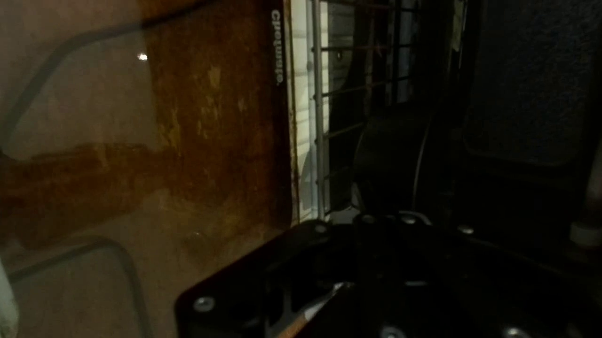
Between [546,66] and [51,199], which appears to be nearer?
[51,199]

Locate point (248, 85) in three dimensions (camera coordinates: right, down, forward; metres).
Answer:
(-0.035, -0.053, 0.214)

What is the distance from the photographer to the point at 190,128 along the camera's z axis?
0.19 m

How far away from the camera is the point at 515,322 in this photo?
7.2 cm

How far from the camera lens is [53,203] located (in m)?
0.14

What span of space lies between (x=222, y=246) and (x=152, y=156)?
0.08 m

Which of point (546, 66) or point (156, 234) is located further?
point (546, 66)

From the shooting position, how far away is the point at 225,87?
0.20 m

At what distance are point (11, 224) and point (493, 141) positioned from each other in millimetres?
378

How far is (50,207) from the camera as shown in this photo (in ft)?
0.47

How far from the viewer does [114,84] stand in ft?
0.51

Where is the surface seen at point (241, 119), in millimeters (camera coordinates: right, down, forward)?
(-39, -32, 214)

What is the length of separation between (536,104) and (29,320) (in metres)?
0.41

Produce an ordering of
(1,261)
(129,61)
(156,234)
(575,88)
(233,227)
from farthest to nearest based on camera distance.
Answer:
(575,88) > (233,227) > (156,234) > (129,61) > (1,261)

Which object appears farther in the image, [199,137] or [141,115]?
[199,137]

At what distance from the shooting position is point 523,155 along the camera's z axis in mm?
330

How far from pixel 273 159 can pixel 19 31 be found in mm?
150

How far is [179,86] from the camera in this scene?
0.18 meters

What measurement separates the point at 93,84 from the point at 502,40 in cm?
36.0

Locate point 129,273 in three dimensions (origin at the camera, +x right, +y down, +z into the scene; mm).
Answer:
(-89, 53, 177)

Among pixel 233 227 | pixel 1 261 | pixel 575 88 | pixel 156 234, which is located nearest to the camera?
pixel 1 261

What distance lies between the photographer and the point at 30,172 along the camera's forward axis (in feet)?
0.45

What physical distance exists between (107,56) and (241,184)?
10.5cm
